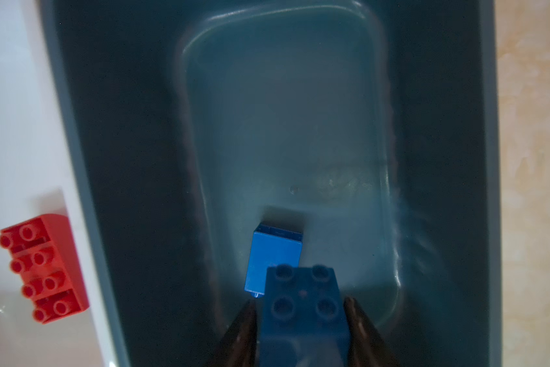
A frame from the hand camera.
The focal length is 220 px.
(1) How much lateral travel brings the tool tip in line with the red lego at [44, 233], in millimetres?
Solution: left by 161 millimetres
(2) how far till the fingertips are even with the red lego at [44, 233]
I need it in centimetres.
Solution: approximately 5.1 centimetres
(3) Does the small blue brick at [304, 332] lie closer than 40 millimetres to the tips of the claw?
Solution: yes
